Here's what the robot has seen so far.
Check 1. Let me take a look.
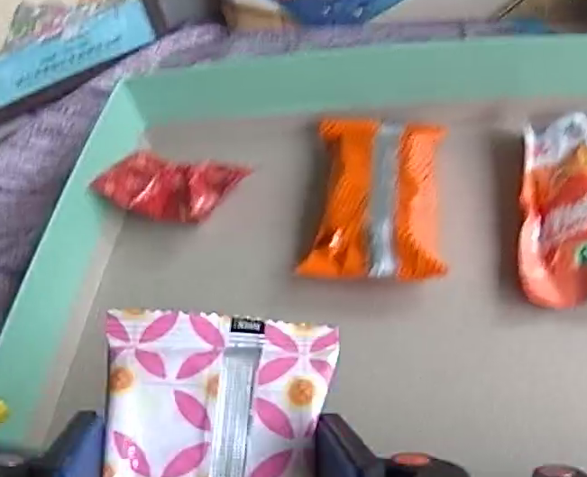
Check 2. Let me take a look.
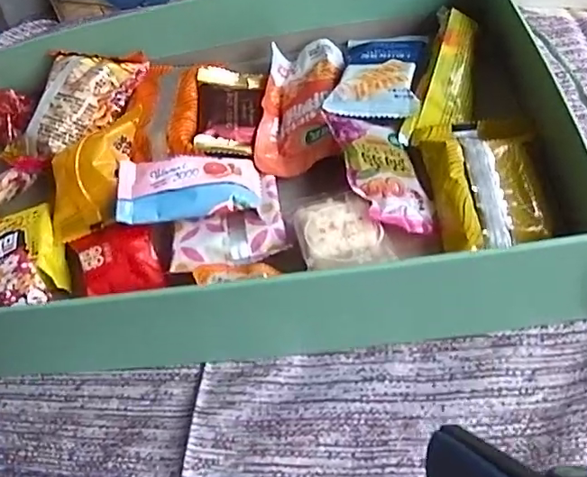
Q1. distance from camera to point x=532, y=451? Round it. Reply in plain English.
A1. The scene depth at point x=532, y=451 is 0.25 m.

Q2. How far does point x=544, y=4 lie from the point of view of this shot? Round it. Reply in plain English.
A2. Along the camera's viewing axis, point x=544, y=4 is 0.44 m out.

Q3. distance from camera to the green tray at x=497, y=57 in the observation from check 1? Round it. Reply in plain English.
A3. The green tray at x=497, y=57 in the observation from check 1 lies at roughly 0.34 m from the camera.

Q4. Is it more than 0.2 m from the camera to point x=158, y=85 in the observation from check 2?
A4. yep

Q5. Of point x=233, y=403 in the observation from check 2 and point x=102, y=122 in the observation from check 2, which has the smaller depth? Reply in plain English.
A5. Of point x=233, y=403 in the observation from check 2 and point x=102, y=122 in the observation from check 2, the camera is closer to point x=233, y=403 in the observation from check 2.

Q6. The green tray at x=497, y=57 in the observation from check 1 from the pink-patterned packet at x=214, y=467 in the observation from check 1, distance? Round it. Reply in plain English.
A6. Measured in 3D, the distance from the green tray at x=497, y=57 in the observation from check 1 to the pink-patterned packet at x=214, y=467 in the observation from check 1 is 0.29 m.

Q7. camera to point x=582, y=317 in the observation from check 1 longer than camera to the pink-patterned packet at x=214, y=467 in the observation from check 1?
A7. yep

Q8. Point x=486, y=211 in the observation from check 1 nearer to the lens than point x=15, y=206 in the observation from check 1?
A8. yep

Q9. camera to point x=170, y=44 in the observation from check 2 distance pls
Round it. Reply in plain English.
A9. Measured from the camera, point x=170, y=44 in the observation from check 2 is 0.44 m away.

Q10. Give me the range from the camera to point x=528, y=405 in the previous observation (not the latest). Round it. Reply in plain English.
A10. The scene depth at point x=528, y=405 in the previous observation (not the latest) is 0.26 m.

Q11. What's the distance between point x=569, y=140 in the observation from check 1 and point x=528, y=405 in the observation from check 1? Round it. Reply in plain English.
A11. The straight-line distance between point x=569, y=140 in the observation from check 1 and point x=528, y=405 in the observation from check 1 is 0.15 m.

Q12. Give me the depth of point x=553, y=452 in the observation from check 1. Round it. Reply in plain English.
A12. The photo places point x=553, y=452 in the observation from check 1 at a depth of 0.25 m.

